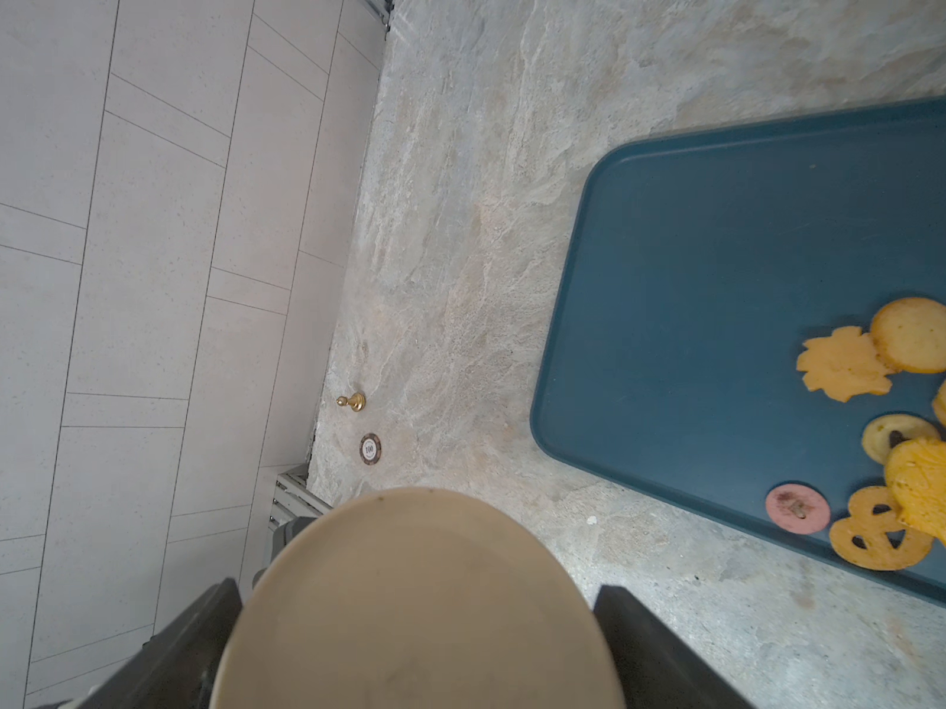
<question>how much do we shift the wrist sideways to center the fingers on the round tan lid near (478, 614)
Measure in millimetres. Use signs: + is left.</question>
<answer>-12</answer>
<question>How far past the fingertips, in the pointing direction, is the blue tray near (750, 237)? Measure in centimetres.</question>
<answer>24.8</answer>
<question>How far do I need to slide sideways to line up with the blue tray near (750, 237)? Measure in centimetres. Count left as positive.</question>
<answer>-24.8</answer>
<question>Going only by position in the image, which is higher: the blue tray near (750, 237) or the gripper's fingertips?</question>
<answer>the blue tray near (750, 237)</answer>
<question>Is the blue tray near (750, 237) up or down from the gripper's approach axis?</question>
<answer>up</answer>
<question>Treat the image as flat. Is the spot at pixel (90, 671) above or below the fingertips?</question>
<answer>below</answer>
